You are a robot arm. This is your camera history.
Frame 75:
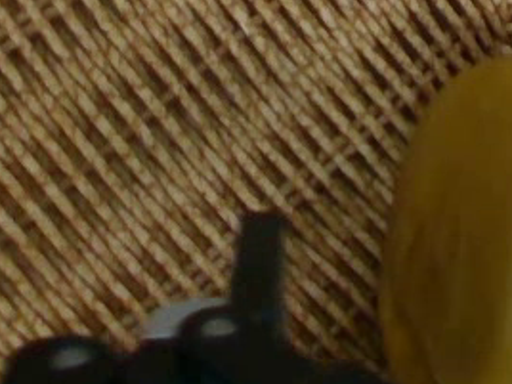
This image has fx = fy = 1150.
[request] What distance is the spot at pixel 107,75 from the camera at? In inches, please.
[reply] 9.3 inches
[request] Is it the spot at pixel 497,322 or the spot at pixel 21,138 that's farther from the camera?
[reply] the spot at pixel 21,138
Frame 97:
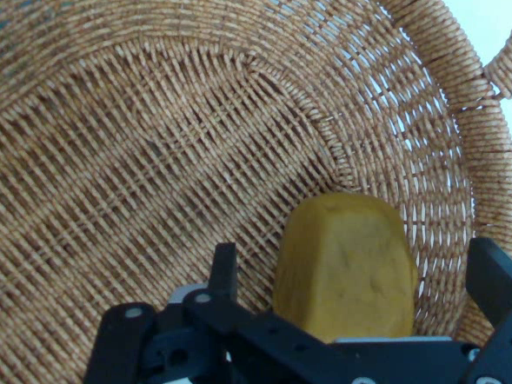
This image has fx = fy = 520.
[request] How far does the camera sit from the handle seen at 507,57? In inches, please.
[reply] 8.4 inches
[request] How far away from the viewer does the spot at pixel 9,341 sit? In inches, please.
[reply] 9.0 inches
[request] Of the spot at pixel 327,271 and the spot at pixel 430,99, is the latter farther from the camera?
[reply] yes
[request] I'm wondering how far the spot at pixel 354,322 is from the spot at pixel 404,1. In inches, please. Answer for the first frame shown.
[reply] 2.8 inches
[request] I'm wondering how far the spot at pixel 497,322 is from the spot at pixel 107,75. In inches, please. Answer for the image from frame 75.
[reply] 3.8 inches
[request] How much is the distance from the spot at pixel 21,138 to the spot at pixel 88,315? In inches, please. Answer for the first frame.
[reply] 1.5 inches
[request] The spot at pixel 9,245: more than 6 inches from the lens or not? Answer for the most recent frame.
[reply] yes
